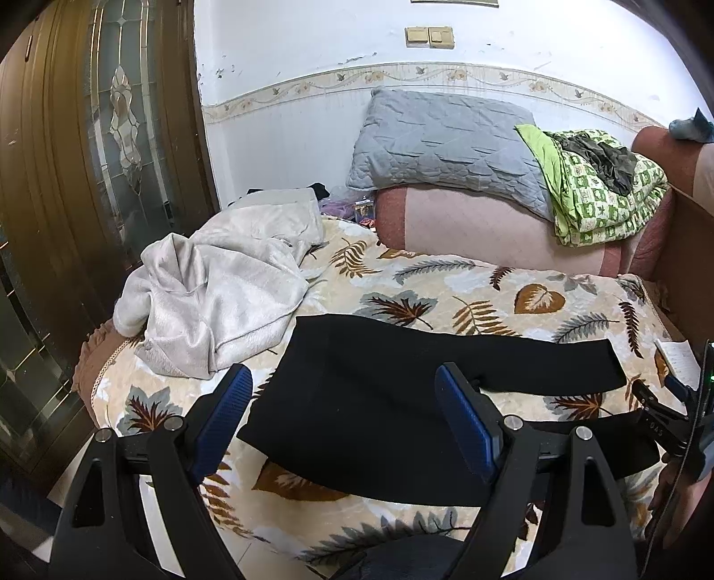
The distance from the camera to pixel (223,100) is 39.0 inches.
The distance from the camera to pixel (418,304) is 20.2 inches.
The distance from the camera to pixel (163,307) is 13.5 inches.
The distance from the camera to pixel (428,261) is 25.9 inches.
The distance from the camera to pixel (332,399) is 13.2 inches.
